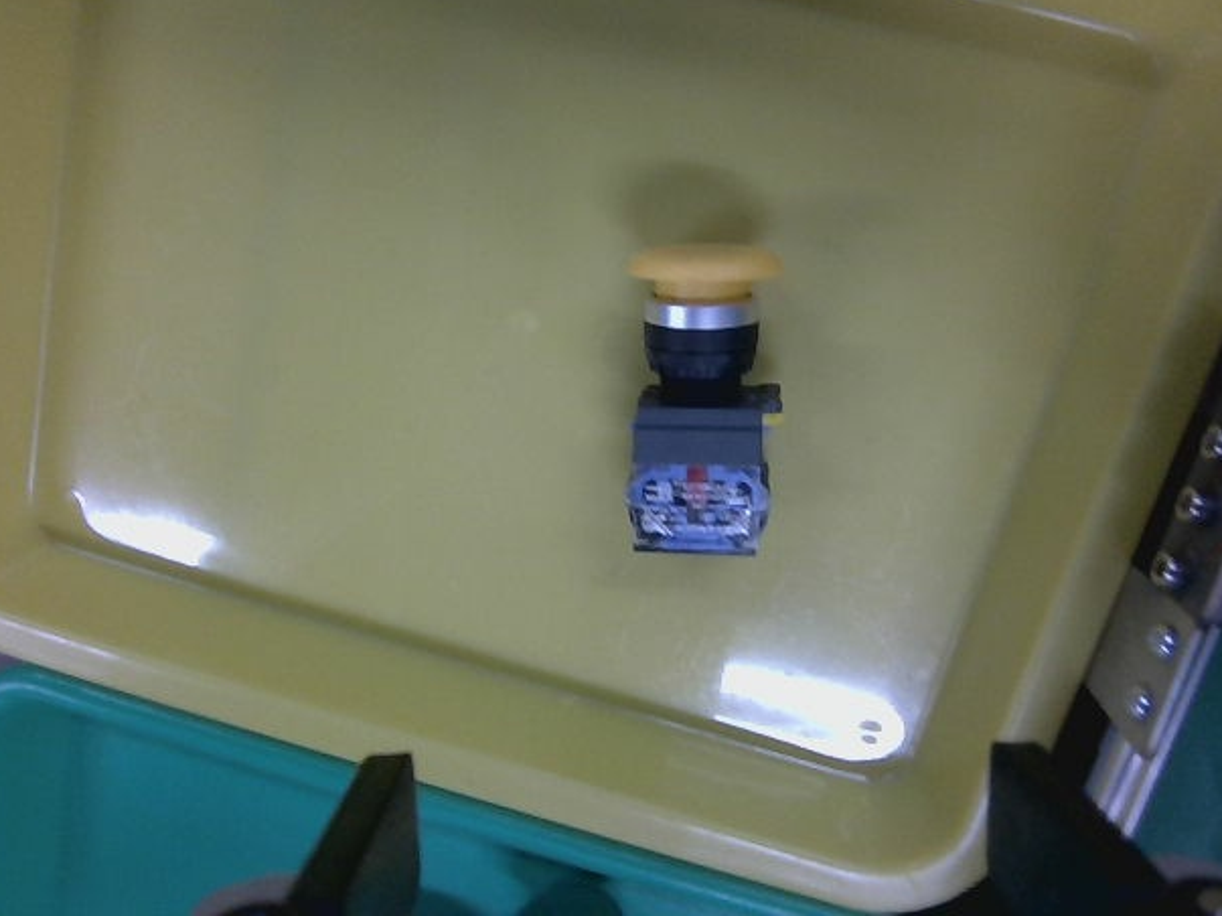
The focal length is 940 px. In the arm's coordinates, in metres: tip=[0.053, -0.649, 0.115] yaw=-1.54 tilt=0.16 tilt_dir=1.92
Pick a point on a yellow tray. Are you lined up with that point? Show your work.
Yellow tray: at (313, 205)
Going straight down, the gripper lands at: (729, 563)
Gap right in the picture ≈ -0.117 m
Gap up in the picture ≈ 0.106 m
Picture right, in the arm's axes = (cos(yaw), sin(yaw)) = (cos(-1.54), sin(-1.54)) = (0.031, -1.000)
Picture up, in the arm's axes = (-sin(yaw), cos(yaw)) = (1.000, 0.031)
Move = gap right · picture right + gap up · picture up = -0.117 · (0.031, -1.000) + 0.106 · (1.000, 0.031) = (0.102, 0.120) m
Goal = tip + move = (0.053, -0.649) + (0.102, 0.120) = (0.155, -0.529) m
Length of the move = √(0.102² + 0.120²) = 0.157 m
Lined up (within 0.02 m)? 0.157 ≥ 0.02, so no
